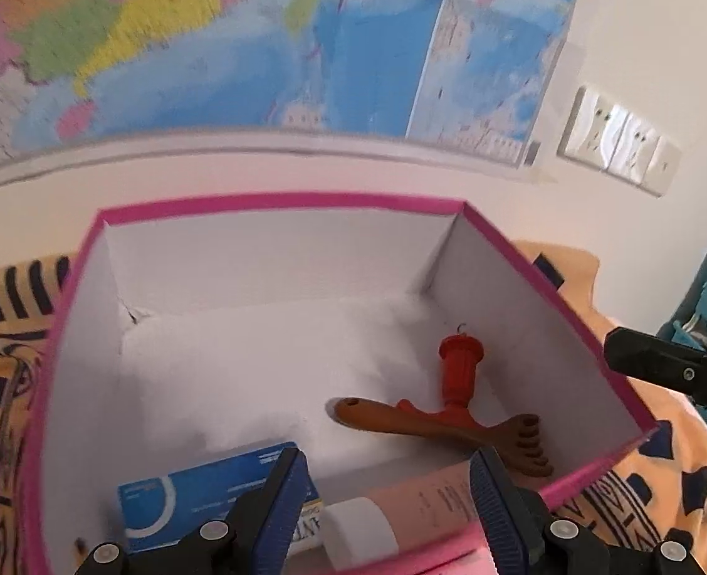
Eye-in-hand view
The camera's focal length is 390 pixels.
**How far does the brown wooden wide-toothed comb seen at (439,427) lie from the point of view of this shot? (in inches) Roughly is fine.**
9 inches

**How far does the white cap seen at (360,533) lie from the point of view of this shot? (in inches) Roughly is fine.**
6 inches

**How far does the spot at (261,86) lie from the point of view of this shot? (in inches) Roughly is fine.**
10 inches

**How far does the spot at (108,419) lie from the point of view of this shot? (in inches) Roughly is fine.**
8 inches

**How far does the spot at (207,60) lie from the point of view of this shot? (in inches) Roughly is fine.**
9 inches

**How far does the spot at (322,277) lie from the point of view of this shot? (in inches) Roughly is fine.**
13 inches

